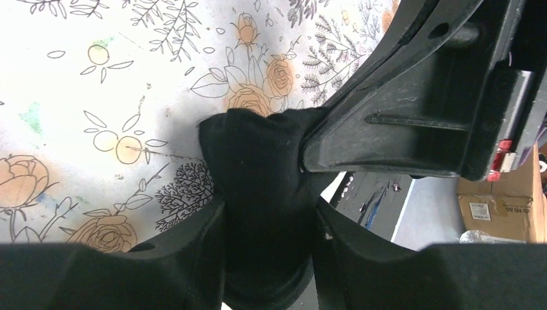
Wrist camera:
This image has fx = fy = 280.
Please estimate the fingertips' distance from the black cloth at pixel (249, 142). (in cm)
The black cloth at pixel (249, 142) is 5 centimeters away.
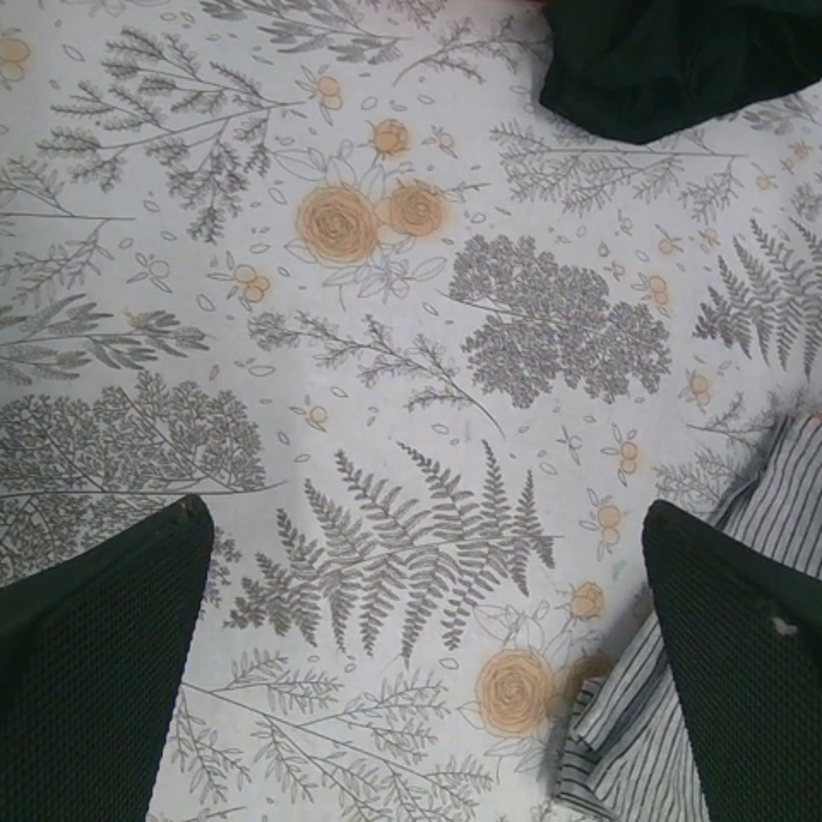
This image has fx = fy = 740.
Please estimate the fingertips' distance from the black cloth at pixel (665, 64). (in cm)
The black cloth at pixel (665, 64) is 32 centimeters away.
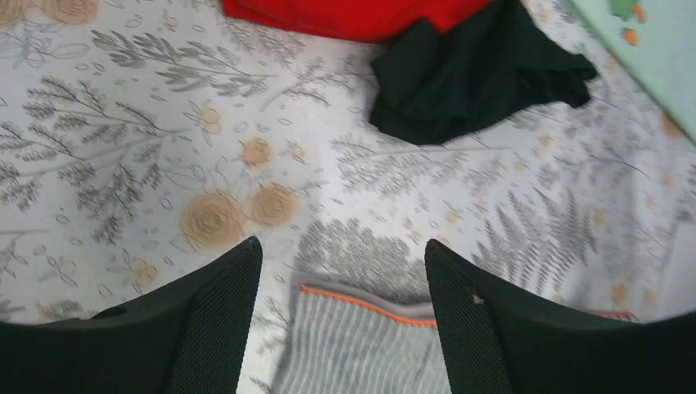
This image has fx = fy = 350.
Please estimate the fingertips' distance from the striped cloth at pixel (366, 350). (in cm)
The striped cloth at pixel (366, 350) is 15 centimeters away.
